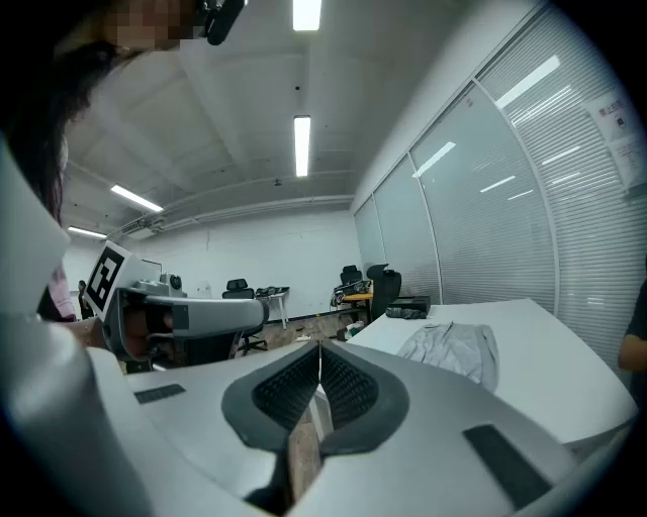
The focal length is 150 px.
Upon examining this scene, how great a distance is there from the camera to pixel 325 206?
362.7 cm

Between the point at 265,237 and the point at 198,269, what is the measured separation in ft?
6.24

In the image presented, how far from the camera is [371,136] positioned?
2.08 metres

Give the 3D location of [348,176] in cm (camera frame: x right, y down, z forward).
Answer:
(56.2, -202.9, 327.8)

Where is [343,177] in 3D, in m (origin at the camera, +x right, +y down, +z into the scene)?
(0.443, -2.001, 3.286)

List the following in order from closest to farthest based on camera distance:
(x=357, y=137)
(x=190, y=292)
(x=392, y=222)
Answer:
(x=392, y=222) → (x=357, y=137) → (x=190, y=292)

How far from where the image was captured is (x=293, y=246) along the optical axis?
3463mm

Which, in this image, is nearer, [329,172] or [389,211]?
[389,211]

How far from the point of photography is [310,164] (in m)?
3.04

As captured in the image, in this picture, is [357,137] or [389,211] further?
[357,137]

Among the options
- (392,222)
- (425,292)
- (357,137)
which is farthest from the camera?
(357,137)

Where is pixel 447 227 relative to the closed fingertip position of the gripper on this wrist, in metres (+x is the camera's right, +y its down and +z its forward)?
(1.194, -0.388, 1.112)

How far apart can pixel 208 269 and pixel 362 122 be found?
14.793ft

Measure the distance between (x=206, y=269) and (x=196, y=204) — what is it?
173.6 centimetres

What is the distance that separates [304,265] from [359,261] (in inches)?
51.13

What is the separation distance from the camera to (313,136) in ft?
7.66

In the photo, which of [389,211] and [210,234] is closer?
[389,211]

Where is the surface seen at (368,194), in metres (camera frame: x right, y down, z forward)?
(0.823, -1.269, 2.641)

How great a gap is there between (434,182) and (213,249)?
4.33 m

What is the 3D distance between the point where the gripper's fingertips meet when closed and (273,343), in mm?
2570

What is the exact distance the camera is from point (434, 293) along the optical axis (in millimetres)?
1471

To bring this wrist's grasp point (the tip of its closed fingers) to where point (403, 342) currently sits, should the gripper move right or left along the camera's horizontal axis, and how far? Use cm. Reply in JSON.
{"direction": "right", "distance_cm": 35.0}

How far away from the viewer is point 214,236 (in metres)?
3.27

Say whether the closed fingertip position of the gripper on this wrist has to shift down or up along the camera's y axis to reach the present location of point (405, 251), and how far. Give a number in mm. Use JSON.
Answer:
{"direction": "up", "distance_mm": 194}

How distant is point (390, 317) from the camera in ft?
2.97

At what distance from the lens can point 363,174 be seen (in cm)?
267.6

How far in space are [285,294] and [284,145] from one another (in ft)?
10.17
